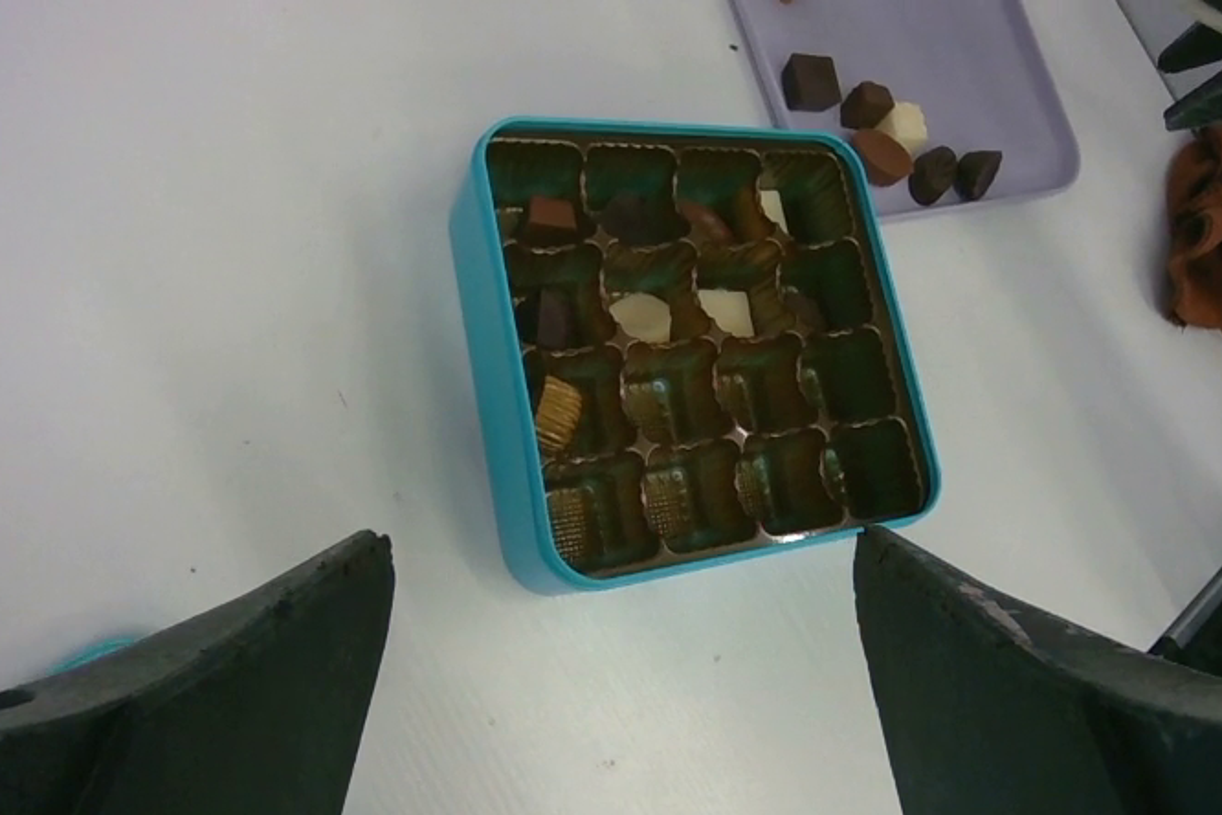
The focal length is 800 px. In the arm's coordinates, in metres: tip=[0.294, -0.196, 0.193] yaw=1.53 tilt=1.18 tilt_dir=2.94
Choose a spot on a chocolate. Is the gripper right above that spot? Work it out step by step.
Chocolate: pixel (810, 81)
Spot straight below the gripper: (463, 604)
Error right in the picture ≈ 0.166 m
Error up in the picture ≈ 0.273 m
Picture right, in the arm's axes = (cos(yaw), sin(yaw)) = (cos(1.53), sin(1.53)) = (0.041, 0.999)
Picture up, in the arm's axes = (-sin(yaw), cos(yaw)) = (-0.999, 0.041)
Move = error right × picture right + error up × picture up = 0.166 × (0.041, 0.999) + 0.273 × (-0.999, 0.041) = (-0.266, 0.177) m
New position = tip + move = (0.294, -0.196) + (-0.266, 0.177) = (0.028, -0.019) m
Distance to move = √((-0.266)² + 0.177²) = 0.320 m
Lined up (within 0.02 m)? 0.320 ≥ 0.02, so no
